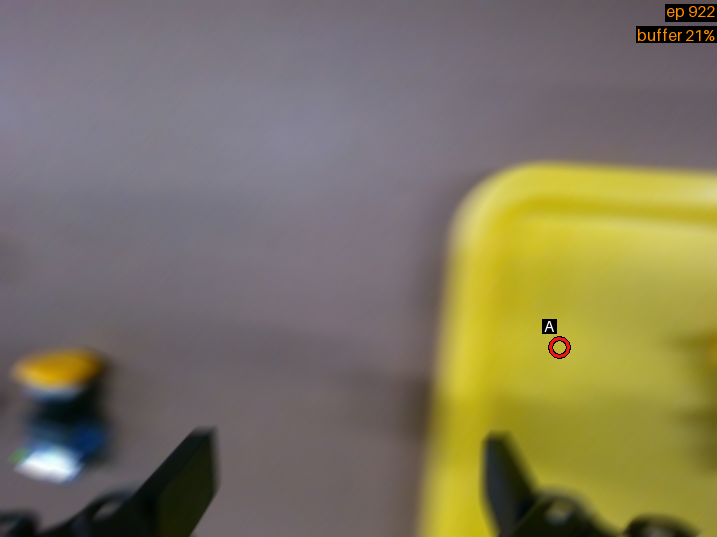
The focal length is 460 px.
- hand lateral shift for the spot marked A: right 4.2 inches
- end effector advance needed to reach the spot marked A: 3.5 inches
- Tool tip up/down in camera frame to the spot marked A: up
